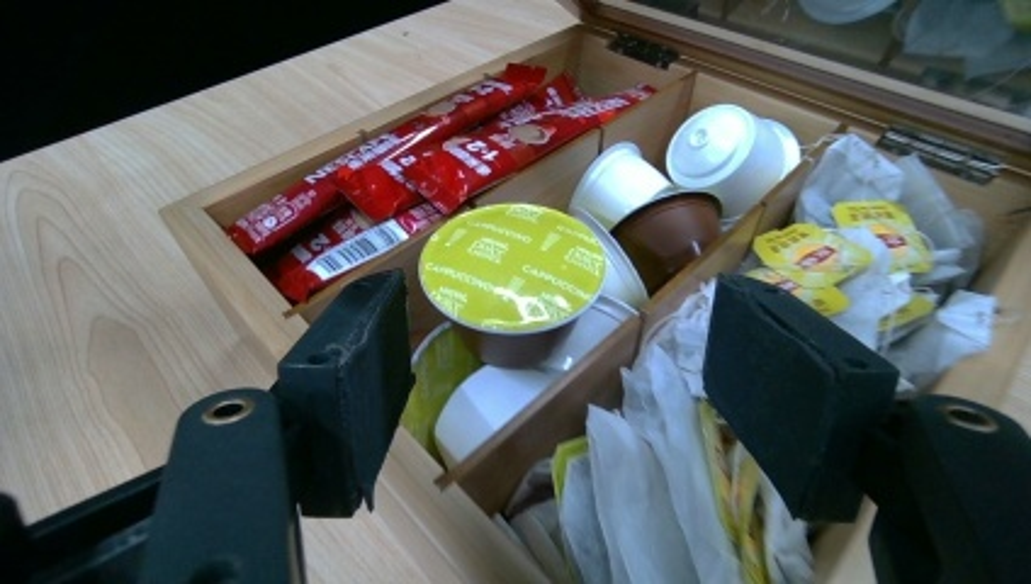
Is the box located at (745, 76) farther from the camera than the glazed lid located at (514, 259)? Pick farther if so, closer if not.
a: farther
b: closer
a
In the frame, is the glazed lid to the right or to the left of the box located at (745, 76)?
a: right
b: left
b
Is a finger opening of 3.6 cm too small for the glazed lid?
a: No
b: Yes
b
Vertically in the frame, which direction is the glazed lid from the box located at (745, 76): down or up?
a: up
b: down
b
